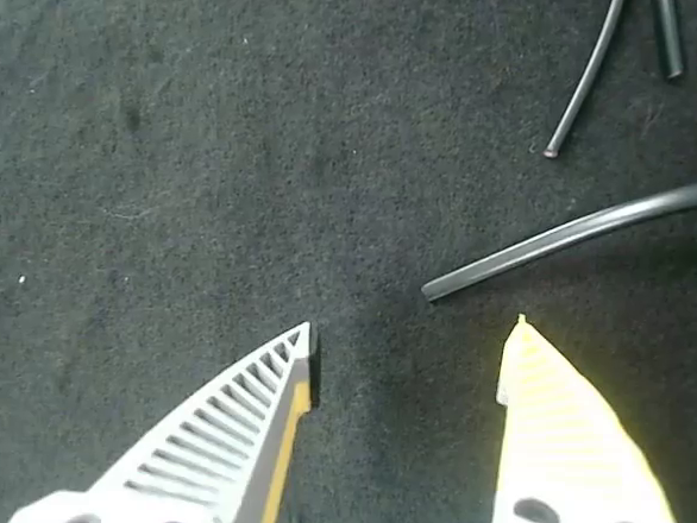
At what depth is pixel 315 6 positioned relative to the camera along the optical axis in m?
0.154

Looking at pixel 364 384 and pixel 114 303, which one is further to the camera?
pixel 114 303

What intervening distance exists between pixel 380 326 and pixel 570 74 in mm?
78

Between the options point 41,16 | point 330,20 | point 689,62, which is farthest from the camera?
point 41,16

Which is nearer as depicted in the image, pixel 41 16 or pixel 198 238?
pixel 198 238

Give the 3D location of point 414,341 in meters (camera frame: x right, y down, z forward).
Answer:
(0.017, 0.020, 0.137)

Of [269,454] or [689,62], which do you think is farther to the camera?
[689,62]

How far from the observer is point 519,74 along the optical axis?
137mm

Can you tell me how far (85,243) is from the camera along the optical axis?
166mm

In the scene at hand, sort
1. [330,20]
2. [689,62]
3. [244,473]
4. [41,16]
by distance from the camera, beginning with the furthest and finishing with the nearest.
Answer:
[41,16]
[330,20]
[689,62]
[244,473]

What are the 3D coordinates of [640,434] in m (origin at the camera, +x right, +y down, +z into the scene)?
(0.065, 0.038, 0.122)

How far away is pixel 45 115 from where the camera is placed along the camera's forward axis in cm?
17.5

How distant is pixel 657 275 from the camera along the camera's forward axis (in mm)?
124

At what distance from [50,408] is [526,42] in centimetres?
17.0

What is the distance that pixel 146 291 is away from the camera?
6.25 inches

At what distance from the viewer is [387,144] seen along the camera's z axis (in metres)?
0.144

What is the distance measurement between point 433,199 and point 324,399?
5.9 cm

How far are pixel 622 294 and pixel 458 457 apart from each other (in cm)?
5.4

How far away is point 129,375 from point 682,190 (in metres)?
0.151

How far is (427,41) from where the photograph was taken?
0.472 ft

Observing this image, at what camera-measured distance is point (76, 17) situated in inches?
6.92

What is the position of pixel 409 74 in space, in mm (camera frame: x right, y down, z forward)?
(16, -50, 144)

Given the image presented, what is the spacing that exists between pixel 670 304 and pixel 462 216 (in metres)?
0.050
